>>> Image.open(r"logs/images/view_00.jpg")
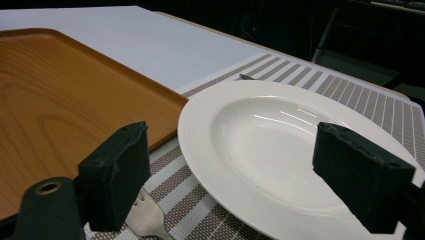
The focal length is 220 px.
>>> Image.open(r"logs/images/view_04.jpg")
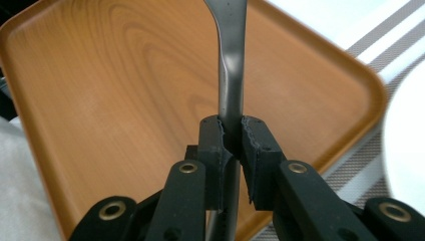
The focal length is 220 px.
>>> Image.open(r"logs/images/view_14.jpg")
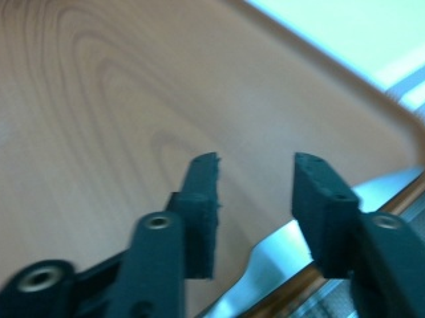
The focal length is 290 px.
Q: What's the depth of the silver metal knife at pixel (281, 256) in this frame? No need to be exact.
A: The camera is separated from the silver metal knife at pixel (281, 256) by 0.13 m.
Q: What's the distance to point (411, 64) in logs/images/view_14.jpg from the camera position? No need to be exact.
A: Point (411, 64) in logs/images/view_14.jpg lies at roughly 0.20 m from the camera.
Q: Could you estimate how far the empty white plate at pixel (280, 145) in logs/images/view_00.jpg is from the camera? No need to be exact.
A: The empty white plate at pixel (280, 145) in logs/images/view_00.jpg has a depth from the camera of 0.23 m.
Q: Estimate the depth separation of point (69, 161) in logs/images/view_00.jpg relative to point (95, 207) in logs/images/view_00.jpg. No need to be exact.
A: The depth gap between point (95, 207) in logs/images/view_00.jpg and the farther point (69, 161) in logs/images/view_00.jpg is 0.12 m.
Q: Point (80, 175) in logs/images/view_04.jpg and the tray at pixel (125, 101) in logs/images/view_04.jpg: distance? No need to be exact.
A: The segment joining point (80, 175) in logs/images/view_04.jpg and the tray at pixel (125, 101) in logs/images/view_04.jpg has a length of 0.08 m.
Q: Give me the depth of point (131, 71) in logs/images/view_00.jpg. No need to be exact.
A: The distance from the camera to point (131, 71) in logs/images/view_00.jpg is 0.31 m.
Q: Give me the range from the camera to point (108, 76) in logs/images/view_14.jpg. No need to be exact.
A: The camera sees point (108, 76) in logs/images/view_14.jpg at a depth of 0.21 m.
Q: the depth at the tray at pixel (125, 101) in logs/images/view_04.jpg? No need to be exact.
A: From where the picture was taken, the tray at pixel (125, 101) in logs/images/view_04.jpg is about 0.21 m away.
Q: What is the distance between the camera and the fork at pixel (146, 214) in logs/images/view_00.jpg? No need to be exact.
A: The fork at pixel (146, 214) in logs/images/view_00.jpg lies at roughly 0.15 m from the camera.
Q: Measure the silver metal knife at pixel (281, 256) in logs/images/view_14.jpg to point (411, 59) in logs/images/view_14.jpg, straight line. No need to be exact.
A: Straight-line distance, the silver metal knife at pixel (281, 256) in logs/images/view_14.jpg to point (411, 59) in logs/images/view_14.jpg: 0.18 m.
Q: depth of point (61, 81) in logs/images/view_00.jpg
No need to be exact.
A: Point (61, 81) in logs/images/view_00.jpg sits 0.28 m from the camera.
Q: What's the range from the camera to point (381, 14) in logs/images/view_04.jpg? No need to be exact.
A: Point (381, 14) in logs/images/view_04.jpg has a depth from the camera of 0.21 m.
